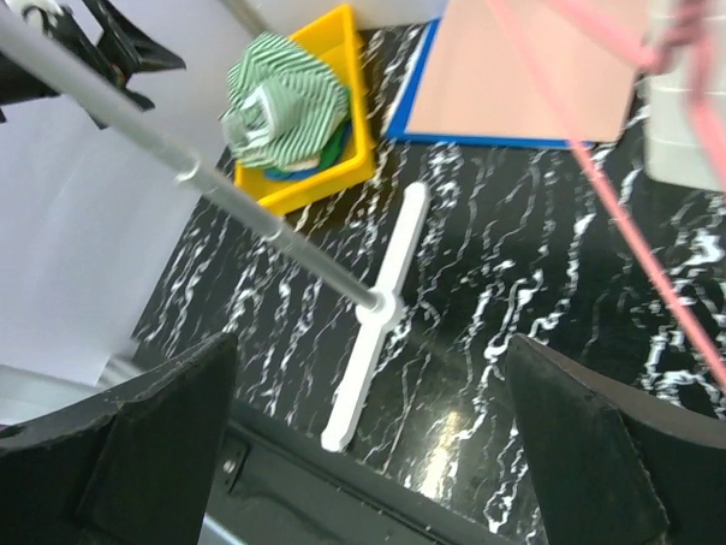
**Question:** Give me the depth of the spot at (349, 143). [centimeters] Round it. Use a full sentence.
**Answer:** Along the camera's viewing axis, the spot at (349, 143) is 78 centimeters out.

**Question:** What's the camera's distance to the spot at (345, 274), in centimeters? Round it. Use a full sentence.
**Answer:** Looking through the camera, the spot at (345, 274) is about 53 centimeters away.

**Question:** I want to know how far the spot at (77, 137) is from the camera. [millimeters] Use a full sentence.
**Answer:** The distance from the camera to the spot at (77, 137) is 777 millimeters.

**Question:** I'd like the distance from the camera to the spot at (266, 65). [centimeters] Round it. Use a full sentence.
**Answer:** The distance from the camera to the spot at (266, 65) is 73 centimeters.

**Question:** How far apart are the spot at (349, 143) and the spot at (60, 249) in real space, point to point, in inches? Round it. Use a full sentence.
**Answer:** A straight line from the spot at (349, 143) to the spot at (60, 249) would be 20 inches long.

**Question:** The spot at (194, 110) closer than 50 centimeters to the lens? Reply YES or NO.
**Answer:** NO.

